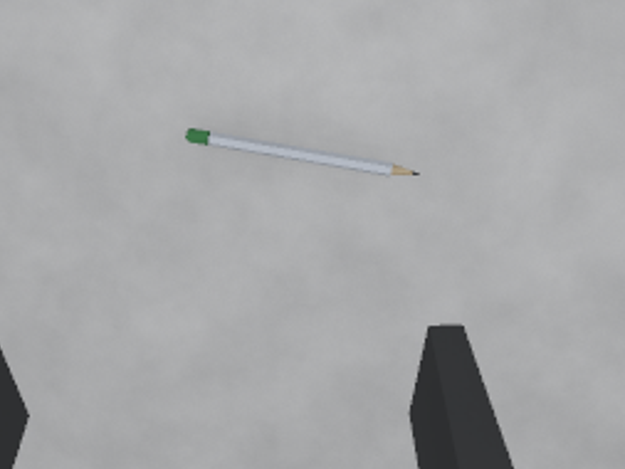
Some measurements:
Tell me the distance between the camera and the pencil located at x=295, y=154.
approximately 38.0 cm

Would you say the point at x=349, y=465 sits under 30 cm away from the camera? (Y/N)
N

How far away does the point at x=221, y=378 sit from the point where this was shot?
approximately 43.0 cm

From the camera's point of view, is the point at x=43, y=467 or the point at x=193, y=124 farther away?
the point at x=43, y=467

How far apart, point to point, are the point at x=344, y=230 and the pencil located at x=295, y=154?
approximately 5.4 cm

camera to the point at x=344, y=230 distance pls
approximately 39.7 cm

